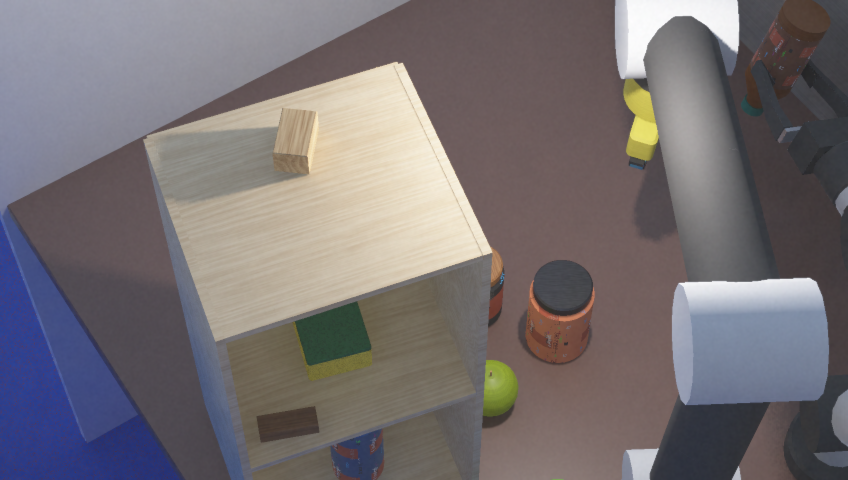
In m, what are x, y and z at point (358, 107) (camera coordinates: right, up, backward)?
(-0.062, 0.125, -1.611)

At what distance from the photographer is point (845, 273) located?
213.2 cm

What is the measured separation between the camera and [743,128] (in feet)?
7.40

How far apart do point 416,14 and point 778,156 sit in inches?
20.84

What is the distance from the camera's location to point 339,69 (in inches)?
90.89

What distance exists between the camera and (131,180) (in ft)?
7.25

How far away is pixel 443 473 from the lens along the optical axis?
6.480ft

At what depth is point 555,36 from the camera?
2.34 metres

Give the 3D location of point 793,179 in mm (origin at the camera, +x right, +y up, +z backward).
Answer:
(476, 78, -2210)

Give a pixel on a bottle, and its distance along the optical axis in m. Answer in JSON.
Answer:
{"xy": [786, 49], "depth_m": 2.072}

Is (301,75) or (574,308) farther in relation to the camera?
(301,75)

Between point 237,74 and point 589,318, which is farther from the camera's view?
point 237,74

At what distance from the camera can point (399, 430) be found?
6.578 feet

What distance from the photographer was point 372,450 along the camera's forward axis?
189.6 centimetres

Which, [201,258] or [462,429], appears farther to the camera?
[462,429]

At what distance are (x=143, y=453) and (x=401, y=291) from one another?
1.07m

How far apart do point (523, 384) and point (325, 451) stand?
251mm

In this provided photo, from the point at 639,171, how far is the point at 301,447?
713mm

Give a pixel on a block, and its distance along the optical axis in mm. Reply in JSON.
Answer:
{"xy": [295, 141], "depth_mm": 1554}
